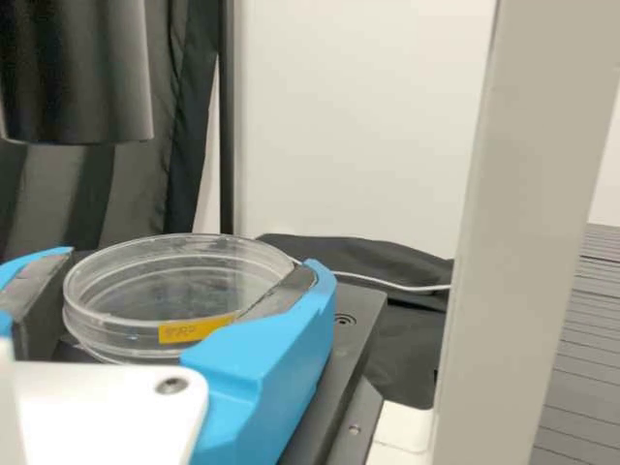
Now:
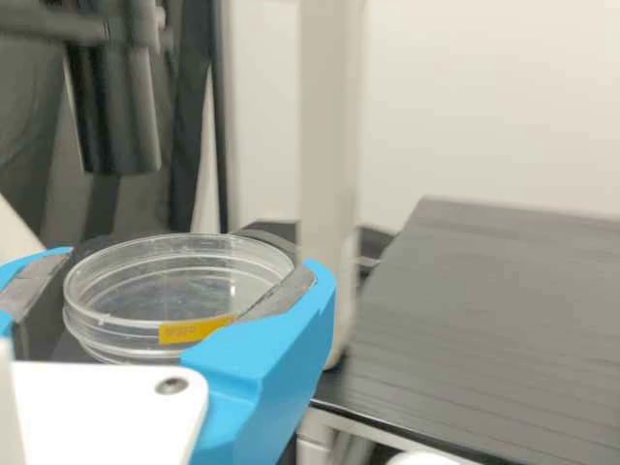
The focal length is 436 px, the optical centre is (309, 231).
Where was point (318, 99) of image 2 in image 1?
out of view
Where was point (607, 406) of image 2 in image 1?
out of view
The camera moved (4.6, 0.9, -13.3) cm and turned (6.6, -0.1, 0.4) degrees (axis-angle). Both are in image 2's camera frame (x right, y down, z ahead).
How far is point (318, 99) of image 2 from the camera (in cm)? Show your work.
Same point in image 1: out of view, so can't triangulate
Depth ≈ 20.7 cm
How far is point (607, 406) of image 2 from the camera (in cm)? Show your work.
Same point in image 1: out of view, so can't triangulate
Depth ≈ 24.2 cm
